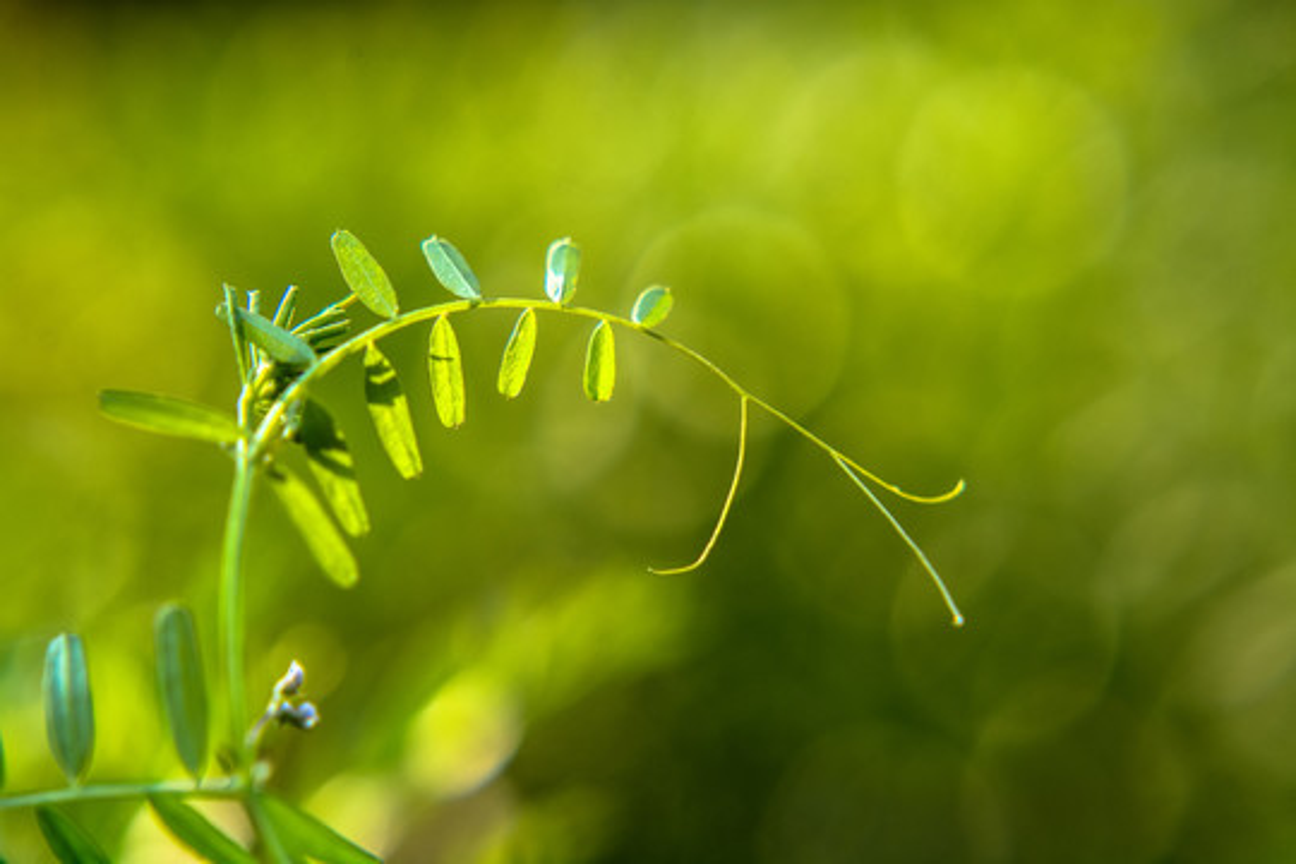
**What length does the oval leaflet at pixel 68,706 have (inches)? Answer in JSON.**
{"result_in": 0.5}

**real length of the green leaflet at pixel 183,685 (inches)? Answer in JSON.**
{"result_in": 0.6}

**Not the pixel distance, the real one: how far is the green leaflet at pixel 183,685 from the oval leaflet at pixel 68,706 (inches)? Answer in JSON.**
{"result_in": 0.4}

**How far is the oval leaflet at pixel 68,706 from me, looking through this camera (inches)? Answer in JSON.**
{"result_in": 6.9}

